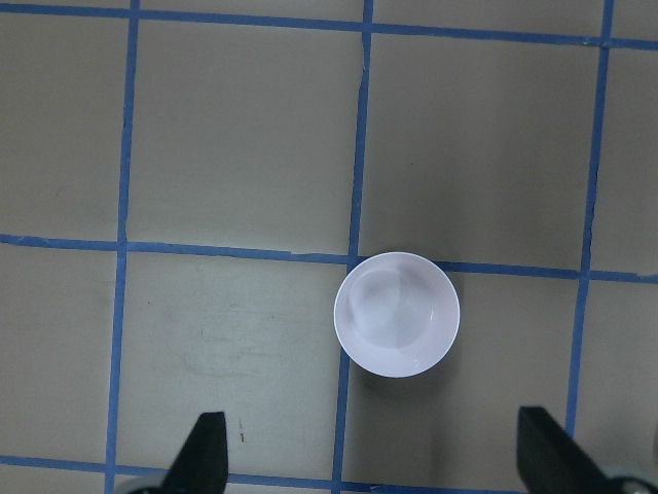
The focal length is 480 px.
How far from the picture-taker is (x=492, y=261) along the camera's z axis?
0.501m

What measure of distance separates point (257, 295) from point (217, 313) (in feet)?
0.152

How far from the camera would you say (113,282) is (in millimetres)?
506

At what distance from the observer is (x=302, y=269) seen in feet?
1.651

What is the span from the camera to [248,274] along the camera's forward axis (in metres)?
0.504

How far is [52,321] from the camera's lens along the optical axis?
509mm

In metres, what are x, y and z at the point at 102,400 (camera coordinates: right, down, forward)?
(-0.251, 0.165, 0.512)

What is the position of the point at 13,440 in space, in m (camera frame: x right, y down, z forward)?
(-0.348, 0.210, 0.514)

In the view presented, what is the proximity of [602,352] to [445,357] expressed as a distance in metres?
0.166

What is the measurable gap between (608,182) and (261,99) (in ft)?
1.203

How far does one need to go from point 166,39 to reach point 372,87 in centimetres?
21.6

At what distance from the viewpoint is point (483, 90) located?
490 mm

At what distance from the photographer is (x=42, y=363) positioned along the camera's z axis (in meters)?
0.511

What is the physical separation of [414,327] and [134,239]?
1.007ft

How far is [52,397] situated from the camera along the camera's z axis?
512 mm

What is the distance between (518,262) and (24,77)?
545 millimetres

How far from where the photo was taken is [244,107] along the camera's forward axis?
494 millimetres

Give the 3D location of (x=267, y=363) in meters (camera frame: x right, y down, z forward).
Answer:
(-0.074, 0.125, 0.509)
